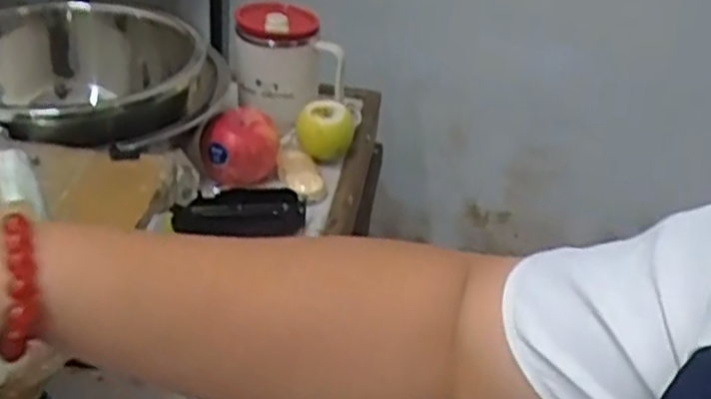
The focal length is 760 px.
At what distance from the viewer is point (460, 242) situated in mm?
1479

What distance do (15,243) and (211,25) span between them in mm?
1186

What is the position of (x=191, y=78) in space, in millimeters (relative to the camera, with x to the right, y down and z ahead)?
(-152, -113, 701)

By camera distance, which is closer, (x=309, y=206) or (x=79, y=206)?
(x=79, y=206)

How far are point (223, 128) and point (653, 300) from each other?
502 millimetres

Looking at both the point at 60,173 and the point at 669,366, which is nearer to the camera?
the point at 669,366

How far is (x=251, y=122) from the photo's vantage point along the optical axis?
2.245ft

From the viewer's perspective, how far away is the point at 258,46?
2.404 feet

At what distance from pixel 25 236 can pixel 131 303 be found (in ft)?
0.15

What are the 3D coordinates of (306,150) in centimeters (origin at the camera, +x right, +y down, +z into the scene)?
(-4.9, -4.9, 74.8)

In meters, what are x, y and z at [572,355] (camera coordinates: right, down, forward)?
(0.080, 0.058, 0.279)

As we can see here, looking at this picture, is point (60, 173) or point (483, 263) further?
point (60, 173)

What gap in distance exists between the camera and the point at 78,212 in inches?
17.97

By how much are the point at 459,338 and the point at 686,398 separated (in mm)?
126

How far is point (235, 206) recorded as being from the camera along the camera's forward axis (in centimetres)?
66.6

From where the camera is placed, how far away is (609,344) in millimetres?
266

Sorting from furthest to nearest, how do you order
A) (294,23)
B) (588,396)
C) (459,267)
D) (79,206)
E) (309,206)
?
(294,23)
(309,206)
(79,206)
(459,267)
(588,396)

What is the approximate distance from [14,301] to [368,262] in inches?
5.76

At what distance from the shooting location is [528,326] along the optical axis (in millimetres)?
298

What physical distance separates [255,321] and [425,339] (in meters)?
0.07

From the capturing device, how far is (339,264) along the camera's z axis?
0.34 meters

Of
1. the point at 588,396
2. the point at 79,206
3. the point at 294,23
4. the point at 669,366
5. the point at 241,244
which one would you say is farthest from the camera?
the point at 294,23

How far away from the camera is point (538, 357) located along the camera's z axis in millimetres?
293
